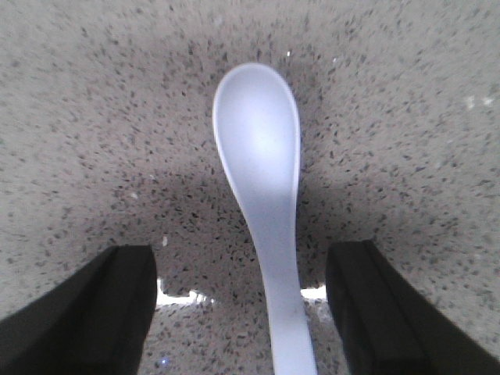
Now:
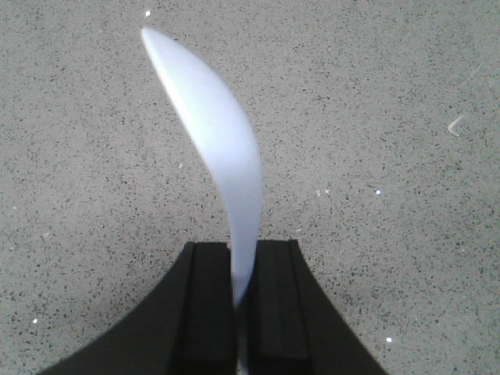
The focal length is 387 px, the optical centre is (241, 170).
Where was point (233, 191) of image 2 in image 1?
moved
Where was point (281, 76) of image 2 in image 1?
out of view
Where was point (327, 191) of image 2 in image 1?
[485, 100]
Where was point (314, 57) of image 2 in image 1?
out of view
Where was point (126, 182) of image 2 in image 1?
[116, 41]
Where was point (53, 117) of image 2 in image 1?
out of view
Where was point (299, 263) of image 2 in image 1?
on the gripper
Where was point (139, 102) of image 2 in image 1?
out of view
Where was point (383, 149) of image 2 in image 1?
out of view
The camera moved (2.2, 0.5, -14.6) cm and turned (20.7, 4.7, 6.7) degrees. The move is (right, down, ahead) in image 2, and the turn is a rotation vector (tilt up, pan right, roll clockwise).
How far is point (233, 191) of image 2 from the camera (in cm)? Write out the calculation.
In image 1: it moved, so can't triangulate
Depth ≈ 9.7 cm
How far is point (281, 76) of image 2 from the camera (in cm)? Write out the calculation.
In image 1: out of view, so can't triangulate
Depth ≈ 38.5 cm
